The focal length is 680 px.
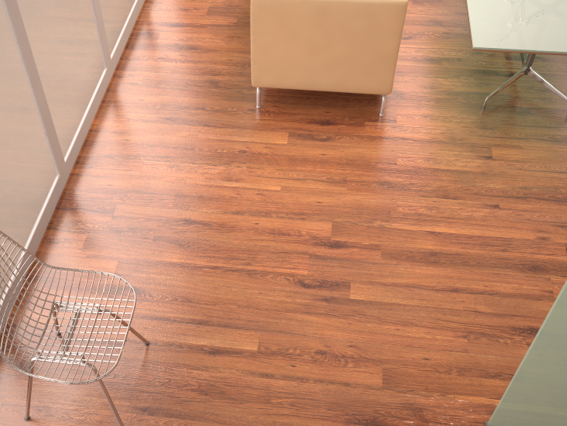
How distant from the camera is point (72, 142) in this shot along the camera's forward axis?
13.1ft

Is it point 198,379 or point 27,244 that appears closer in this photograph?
point 198,379

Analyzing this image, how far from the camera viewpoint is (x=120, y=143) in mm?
4179

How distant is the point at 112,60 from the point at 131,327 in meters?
2.11

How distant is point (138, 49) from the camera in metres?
4.87

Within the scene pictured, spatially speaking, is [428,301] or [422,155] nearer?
[428,301]

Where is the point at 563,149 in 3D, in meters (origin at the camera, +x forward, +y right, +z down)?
(4.20, 1.65, -0.37)

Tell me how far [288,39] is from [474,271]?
169cm

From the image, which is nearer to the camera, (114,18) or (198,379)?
(198,379)

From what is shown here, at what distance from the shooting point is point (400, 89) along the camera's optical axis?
458 centimetres

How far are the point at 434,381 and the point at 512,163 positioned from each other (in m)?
1.59

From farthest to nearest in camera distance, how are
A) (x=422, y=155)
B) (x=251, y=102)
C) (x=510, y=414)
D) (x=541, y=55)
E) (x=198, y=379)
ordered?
(x=541, y=55), (x=251, y=102), (x=422, y=155), (x=198, y=379), (x=510, y=414)

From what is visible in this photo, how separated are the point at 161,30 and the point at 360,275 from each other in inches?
102

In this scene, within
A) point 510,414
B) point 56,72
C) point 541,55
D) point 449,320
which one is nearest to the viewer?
point 510,414

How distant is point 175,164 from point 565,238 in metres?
2.20

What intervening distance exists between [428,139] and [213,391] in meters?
2.10

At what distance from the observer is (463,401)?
10.0 ft

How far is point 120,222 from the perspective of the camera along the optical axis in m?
3.73

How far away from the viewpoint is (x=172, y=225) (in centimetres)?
373

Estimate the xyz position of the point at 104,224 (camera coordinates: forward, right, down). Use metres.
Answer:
(3.72, -0.99, 0.06)

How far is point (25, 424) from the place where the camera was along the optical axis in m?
2.90

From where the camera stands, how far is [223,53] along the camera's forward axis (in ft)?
15.9

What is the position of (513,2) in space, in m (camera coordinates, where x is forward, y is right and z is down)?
(4.25, 1.36, -1.25)
